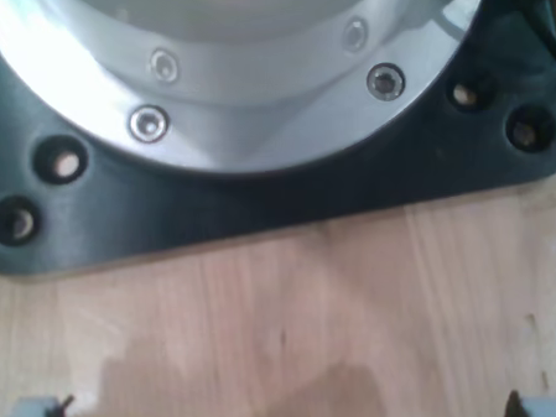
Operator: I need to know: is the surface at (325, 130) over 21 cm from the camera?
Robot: No.
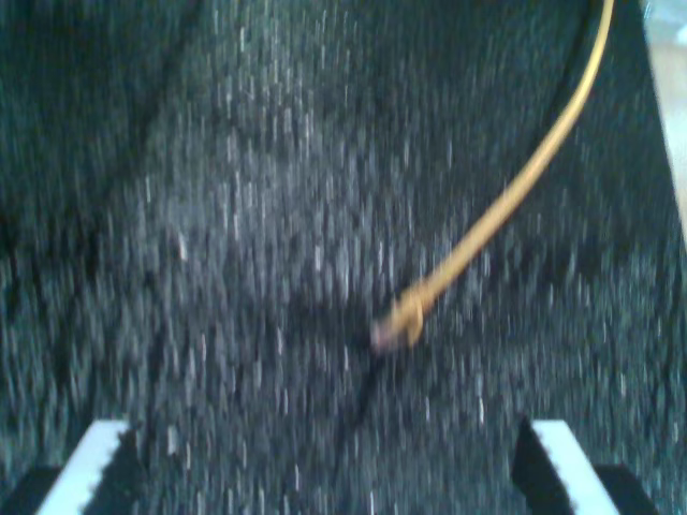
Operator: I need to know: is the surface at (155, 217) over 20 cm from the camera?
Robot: Yes.
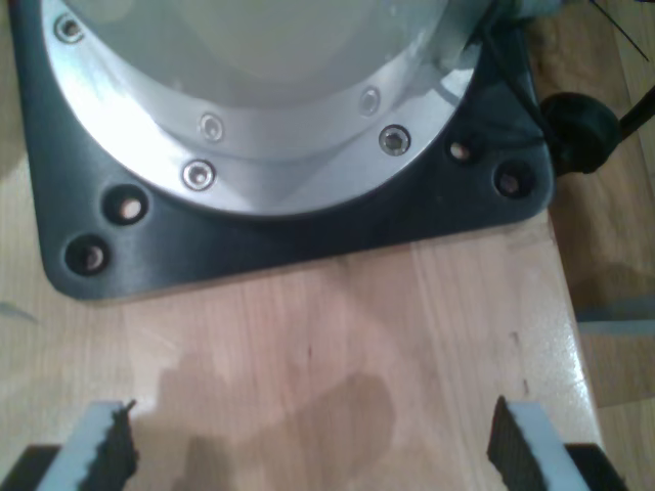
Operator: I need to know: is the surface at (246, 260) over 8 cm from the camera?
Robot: Yes.
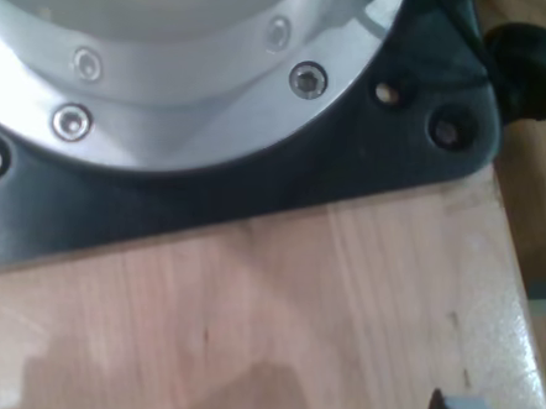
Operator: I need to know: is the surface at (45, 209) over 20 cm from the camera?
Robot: No.
